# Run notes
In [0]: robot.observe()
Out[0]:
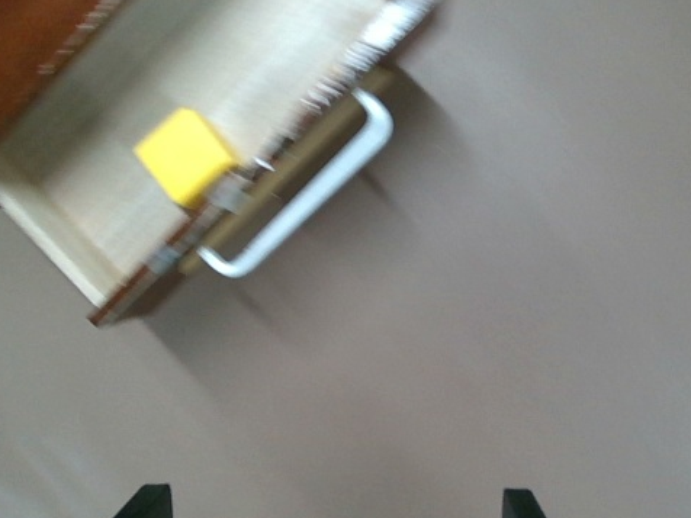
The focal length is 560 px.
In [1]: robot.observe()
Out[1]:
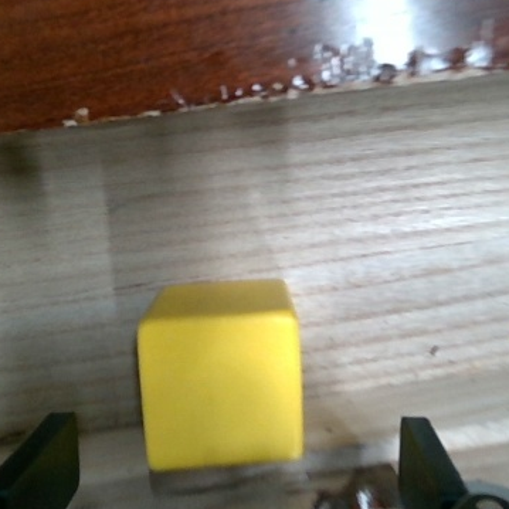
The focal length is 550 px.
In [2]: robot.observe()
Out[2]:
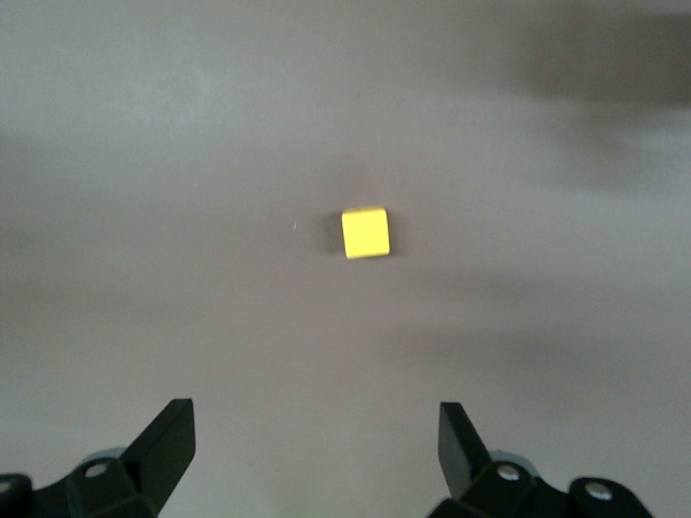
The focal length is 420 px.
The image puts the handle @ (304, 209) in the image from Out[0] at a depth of 39 centimeters.
